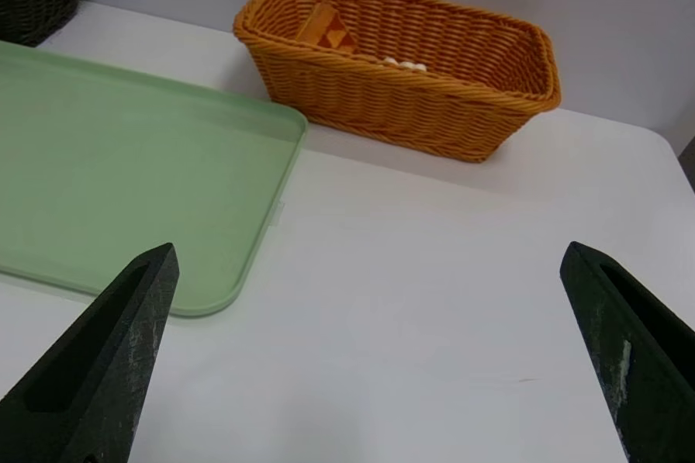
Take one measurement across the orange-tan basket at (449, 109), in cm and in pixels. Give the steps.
True size ≈ 27.8 cm
Edges: (234, 27), (556, 106)
Apparent size = √((556 − 234)² + (106 − 27)²) = 332 px
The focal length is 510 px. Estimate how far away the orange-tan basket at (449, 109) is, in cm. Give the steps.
Depth = focal length × true size ÷ apparent size = 510 × 27.8 ÷ 332 = 42.7 cm
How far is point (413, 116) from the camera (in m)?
0.46
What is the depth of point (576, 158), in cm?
52.2
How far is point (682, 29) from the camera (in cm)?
51.2
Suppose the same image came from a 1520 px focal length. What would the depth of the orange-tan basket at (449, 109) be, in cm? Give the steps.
Depth = focal length × true size ÷ apparent size = 1520 × 27.8 ÷ 332 = 127.3 cm
